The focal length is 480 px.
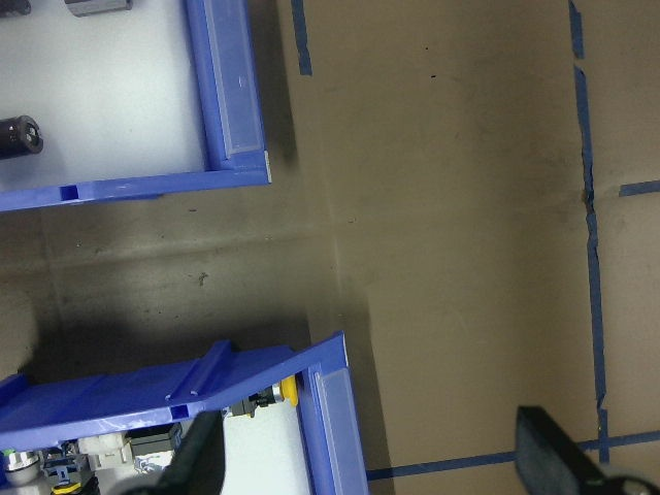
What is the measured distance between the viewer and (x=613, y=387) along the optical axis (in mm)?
452

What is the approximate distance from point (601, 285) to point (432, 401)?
190mm

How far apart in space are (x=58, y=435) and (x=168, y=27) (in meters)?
0.322

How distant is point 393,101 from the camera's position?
0.418 meters

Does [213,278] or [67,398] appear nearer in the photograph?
[67,398]

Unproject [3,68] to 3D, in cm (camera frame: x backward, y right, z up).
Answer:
(-38.9, -27.2, 14.7)

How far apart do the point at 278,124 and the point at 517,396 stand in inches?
13.17

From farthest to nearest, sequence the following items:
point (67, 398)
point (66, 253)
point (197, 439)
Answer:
point (66, 253) > point (67, 398) > point (197, 439)

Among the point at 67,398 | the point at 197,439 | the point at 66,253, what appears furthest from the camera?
the point at 66,253

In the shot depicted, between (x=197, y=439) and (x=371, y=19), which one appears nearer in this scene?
(x=197, y=439)

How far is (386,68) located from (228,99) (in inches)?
5.78

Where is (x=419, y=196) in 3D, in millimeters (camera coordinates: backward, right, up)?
(-427, 76, 45)

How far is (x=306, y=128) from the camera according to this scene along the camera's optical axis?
418mm

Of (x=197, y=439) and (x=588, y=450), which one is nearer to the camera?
(x=197, y=439)

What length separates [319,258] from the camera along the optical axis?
0.431 metres

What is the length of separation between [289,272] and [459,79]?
227mm

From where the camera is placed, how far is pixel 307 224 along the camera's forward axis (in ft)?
1.402

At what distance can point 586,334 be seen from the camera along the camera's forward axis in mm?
445

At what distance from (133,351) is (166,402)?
0.501ft

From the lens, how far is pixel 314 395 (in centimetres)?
37.5

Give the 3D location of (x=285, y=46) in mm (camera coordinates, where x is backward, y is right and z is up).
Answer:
(-410, -42, 172)

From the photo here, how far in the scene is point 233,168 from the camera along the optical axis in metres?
0.350

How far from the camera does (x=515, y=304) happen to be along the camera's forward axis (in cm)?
44.0
